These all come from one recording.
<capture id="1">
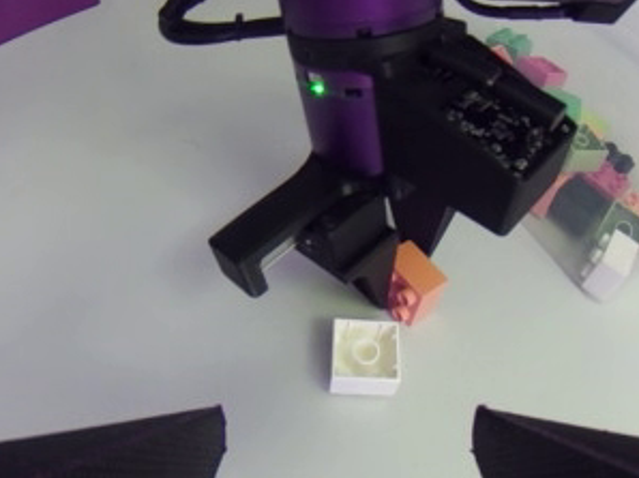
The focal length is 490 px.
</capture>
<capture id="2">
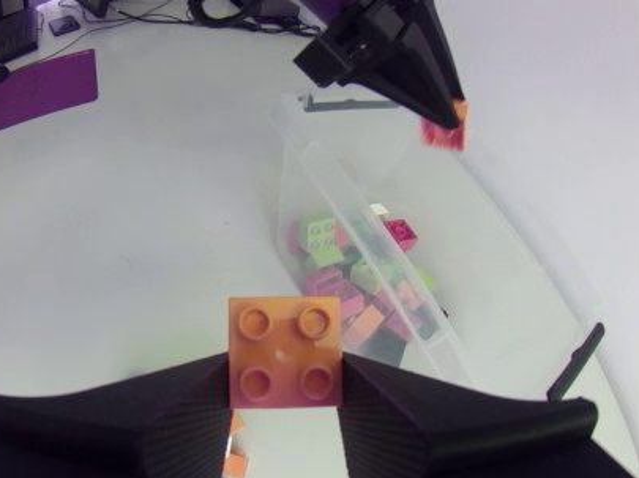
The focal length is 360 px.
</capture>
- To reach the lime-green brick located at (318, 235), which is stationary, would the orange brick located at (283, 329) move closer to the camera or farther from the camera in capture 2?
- farther
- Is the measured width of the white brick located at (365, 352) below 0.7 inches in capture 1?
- no
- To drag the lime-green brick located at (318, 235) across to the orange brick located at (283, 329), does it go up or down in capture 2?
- down
